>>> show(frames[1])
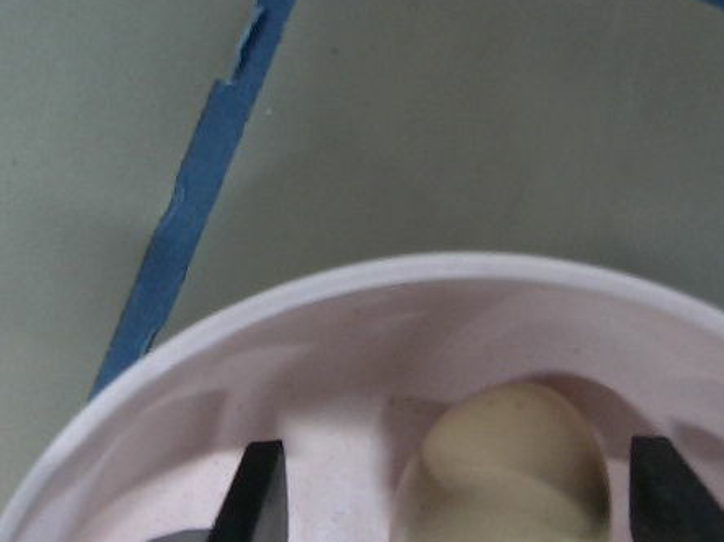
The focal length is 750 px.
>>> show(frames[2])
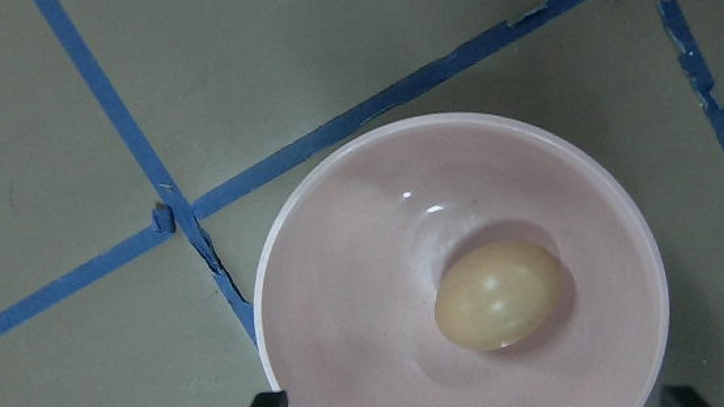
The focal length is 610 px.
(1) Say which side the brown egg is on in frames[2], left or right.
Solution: Right
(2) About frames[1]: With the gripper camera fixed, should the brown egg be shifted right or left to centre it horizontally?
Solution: Left
